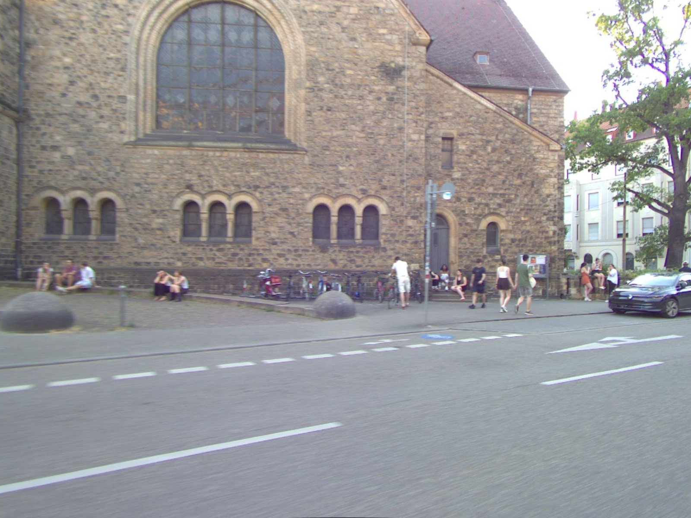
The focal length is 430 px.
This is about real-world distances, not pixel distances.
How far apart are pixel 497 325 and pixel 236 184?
11520 millimetres

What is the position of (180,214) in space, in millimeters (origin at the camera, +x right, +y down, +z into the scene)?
(-6782, -1768, 17508)

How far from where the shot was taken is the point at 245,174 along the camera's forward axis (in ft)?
56.9

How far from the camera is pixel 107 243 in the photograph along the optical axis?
16779 millimetres

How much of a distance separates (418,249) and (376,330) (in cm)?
897

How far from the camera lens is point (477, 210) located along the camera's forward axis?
1939 centimetres

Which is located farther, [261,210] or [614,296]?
[261,210]

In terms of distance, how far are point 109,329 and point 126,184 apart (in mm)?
9762

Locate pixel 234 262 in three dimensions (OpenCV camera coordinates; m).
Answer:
(-4.48, 0.13, 17.22)

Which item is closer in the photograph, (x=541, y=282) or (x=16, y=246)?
(x=16, y=246)

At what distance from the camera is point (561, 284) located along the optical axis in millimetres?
19649

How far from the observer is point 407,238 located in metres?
18.0

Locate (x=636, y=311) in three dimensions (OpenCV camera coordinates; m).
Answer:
(9.77, 1.70, 14.26)

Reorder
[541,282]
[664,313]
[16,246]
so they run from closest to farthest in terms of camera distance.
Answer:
[664,313] < [16,246] < [541,282]

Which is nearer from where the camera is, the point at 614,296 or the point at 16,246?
the point at 614,296

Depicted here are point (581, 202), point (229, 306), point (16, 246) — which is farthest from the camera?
point (581, 202)

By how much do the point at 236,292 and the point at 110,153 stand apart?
24.0ft

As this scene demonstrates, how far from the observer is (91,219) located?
1682 cm

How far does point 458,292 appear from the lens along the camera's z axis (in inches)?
671

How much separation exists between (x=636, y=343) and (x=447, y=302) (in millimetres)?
7517

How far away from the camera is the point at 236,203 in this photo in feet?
57.6

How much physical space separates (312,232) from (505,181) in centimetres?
915

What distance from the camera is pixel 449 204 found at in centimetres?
1922
